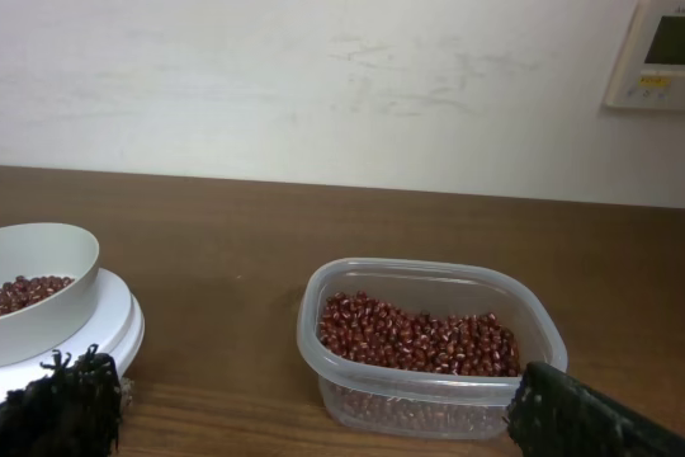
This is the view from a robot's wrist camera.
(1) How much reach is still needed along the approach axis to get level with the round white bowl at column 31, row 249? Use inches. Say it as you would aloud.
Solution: eight inches
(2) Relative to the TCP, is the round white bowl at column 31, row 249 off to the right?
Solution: no
